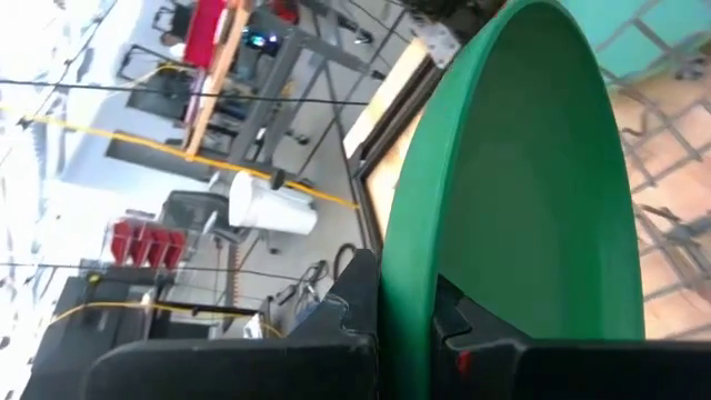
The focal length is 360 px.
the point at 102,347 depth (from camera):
2.3 m
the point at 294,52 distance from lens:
2.4 m
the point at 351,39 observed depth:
3.0 m
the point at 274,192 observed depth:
3.0 m
